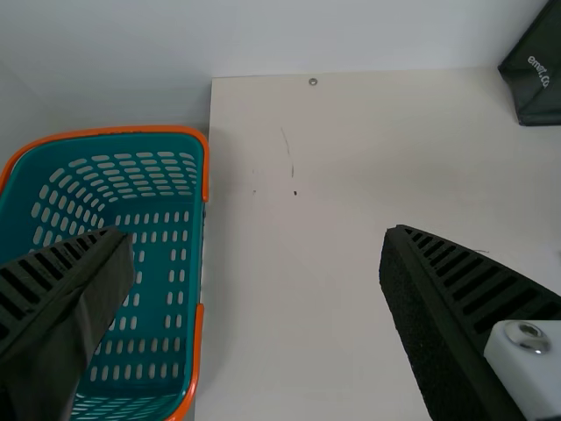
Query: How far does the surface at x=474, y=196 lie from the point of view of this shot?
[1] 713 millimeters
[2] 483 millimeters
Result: 2
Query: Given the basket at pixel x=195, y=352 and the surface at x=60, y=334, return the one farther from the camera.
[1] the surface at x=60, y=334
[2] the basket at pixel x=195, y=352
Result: 2
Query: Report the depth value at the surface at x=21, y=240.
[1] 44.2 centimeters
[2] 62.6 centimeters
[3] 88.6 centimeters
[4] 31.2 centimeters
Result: 1
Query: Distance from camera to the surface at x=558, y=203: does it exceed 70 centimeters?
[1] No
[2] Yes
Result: 1
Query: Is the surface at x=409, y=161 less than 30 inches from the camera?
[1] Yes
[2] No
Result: 1
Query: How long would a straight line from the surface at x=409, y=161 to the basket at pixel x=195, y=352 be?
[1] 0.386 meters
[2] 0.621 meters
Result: 1
